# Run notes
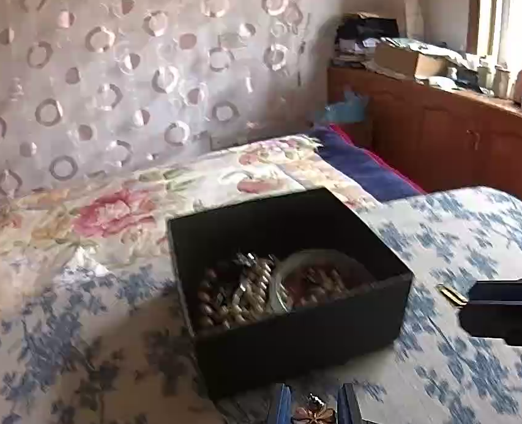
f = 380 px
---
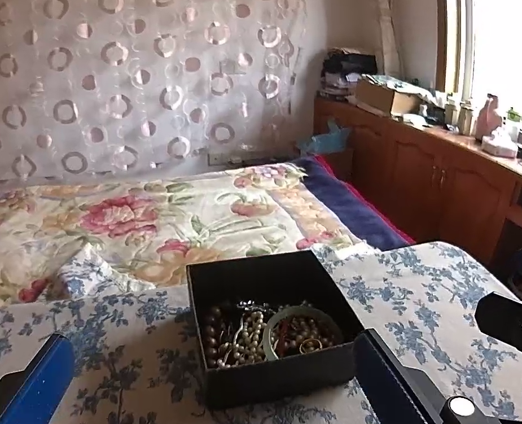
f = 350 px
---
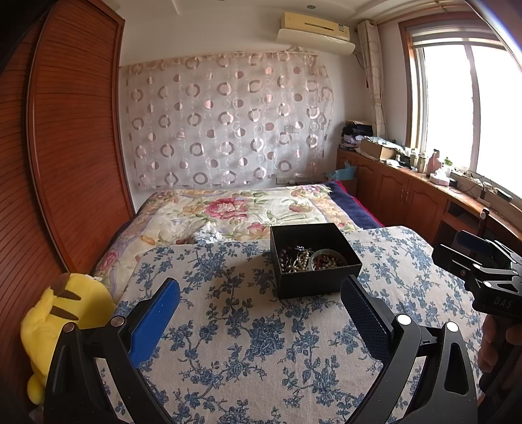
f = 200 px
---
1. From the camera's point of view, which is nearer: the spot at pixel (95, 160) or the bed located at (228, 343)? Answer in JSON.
{"value": "bed located at (228, 343)"}
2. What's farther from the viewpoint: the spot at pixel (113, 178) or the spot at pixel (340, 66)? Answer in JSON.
{"value": "spot at pixel (340, 66)"}
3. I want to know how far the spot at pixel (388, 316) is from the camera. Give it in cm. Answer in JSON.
{"value_cm": 6.5}
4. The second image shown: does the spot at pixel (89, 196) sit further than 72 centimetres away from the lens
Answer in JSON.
{"value": true}
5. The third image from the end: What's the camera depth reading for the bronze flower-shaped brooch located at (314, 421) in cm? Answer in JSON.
{"value_cm": 11.1}
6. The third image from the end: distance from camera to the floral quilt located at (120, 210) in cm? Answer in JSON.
{"value_cm": 111.3}
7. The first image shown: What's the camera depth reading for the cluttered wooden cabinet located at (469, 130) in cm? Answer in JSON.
{"value_cm": 137.4}
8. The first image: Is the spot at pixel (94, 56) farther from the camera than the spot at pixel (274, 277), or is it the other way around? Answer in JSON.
{"value": "spot at pixel (94, 56)"}
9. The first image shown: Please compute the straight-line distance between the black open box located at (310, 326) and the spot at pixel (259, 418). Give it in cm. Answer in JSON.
{"value_cm": 6.0}
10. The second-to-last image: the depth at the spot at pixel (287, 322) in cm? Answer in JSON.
{"value_cm": 30.1}
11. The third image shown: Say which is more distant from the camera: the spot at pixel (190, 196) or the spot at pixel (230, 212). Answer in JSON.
{"value": "spot at pixel (190, 196)"}
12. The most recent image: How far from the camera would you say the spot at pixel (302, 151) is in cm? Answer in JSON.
{"value_cm": 212.5}
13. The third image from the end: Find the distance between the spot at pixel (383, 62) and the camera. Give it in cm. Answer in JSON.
{"value_cm": 181.7}
